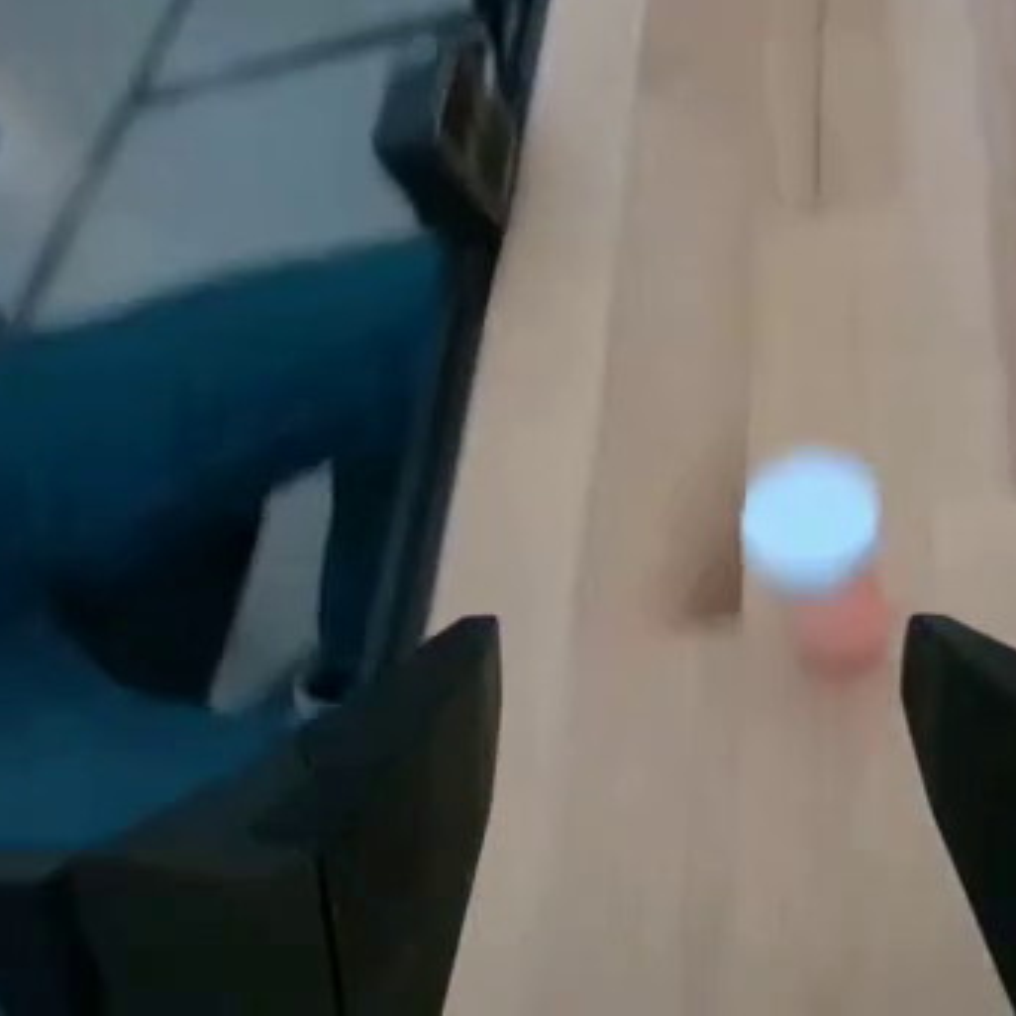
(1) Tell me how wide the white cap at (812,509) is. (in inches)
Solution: A grasp on the white cap at (812,509) requires a jaw opening of about 1.0 in.
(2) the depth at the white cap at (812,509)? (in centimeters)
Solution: Seen from the camera, the white cap at (812,509) lies at a depth of 18.3 cm.
